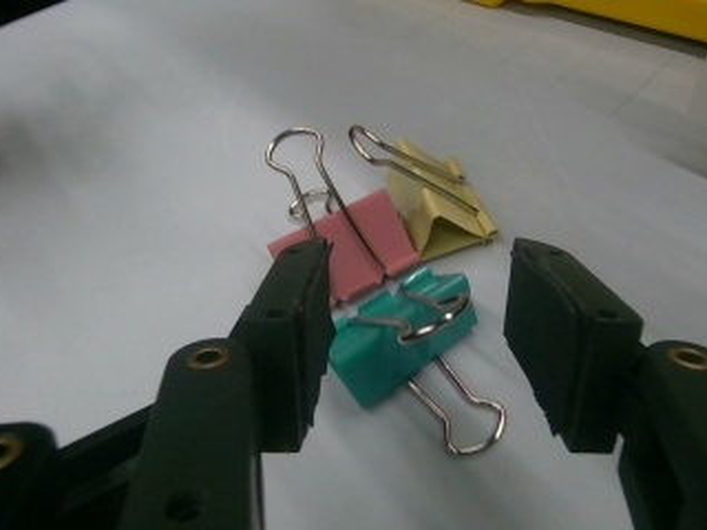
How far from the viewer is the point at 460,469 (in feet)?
0.387

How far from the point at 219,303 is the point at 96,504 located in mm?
105

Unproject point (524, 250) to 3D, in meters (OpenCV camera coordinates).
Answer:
(0.034, -0.003, 0.094)

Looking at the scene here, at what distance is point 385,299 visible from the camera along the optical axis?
5.39 inches

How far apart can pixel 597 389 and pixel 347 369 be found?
6.5cm

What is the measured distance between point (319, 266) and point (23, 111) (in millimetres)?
263

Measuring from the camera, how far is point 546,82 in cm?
20.9

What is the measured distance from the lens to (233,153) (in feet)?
0.714

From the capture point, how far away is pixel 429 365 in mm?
137

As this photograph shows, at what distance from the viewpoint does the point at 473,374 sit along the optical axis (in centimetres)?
13.3

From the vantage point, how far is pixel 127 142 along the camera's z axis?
23.7 cm

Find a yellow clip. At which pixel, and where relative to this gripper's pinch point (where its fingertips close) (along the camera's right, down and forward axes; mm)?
[445, 208], offset (13, -26, 37)

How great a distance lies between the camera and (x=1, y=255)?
0.654 ft

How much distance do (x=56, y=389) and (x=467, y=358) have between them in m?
0.128

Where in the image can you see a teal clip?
(401, 336)

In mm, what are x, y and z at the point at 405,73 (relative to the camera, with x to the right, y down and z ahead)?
(26, -93, 233)

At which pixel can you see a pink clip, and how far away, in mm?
(350, 244), 151 mm

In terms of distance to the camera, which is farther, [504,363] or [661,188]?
[661,188]

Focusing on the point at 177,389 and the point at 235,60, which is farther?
the point at 235,60

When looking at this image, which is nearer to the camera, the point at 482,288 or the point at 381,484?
the point at 381,484
